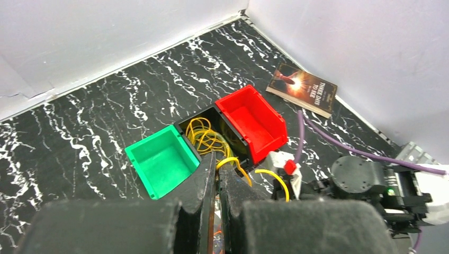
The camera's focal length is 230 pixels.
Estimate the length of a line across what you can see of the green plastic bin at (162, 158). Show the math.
Actual size ≈ 11.8 cm
Edges: (138, 175), (188, 148)
Size in pixels = √((188 − 138)² + (175 − 148)²) = 57 px
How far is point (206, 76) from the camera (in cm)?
72.6
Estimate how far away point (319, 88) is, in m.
0.743
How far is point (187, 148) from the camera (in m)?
0.513
